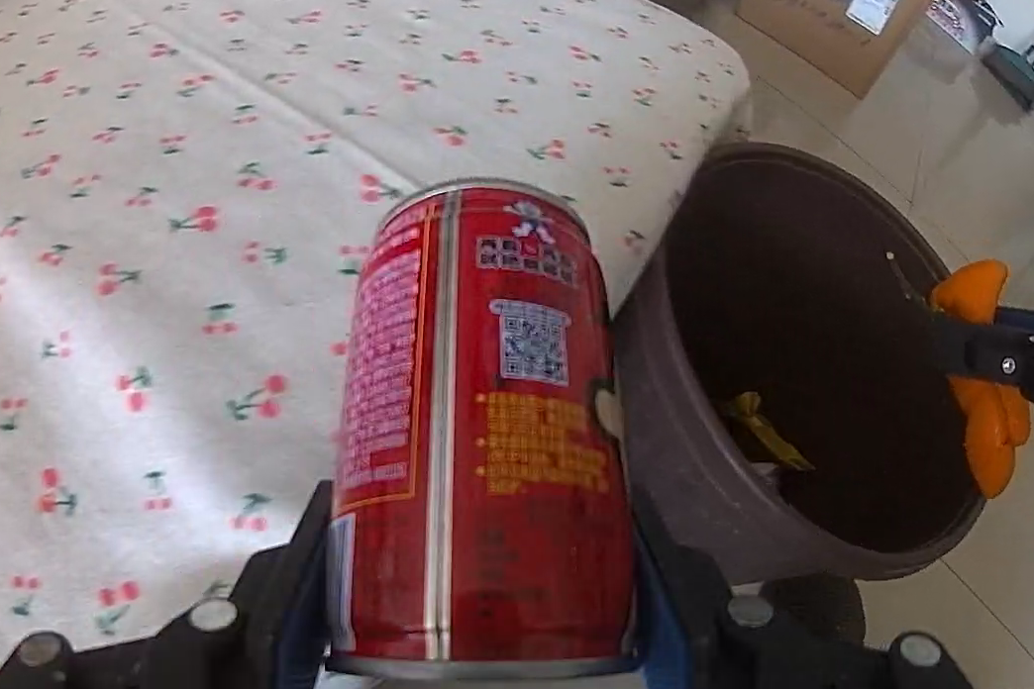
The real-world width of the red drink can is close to 45 millimeters.
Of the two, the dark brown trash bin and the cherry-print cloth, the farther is the dark brown trash bin.
